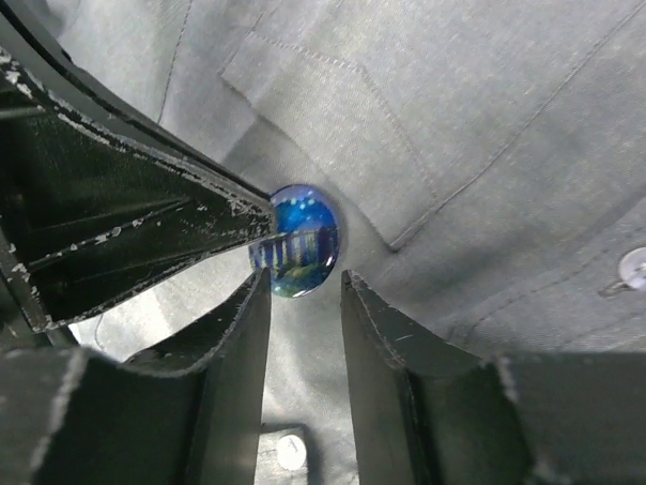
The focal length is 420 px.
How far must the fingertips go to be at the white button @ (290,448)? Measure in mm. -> The fingertips are 64 millimeters from the white button @ (290,448).
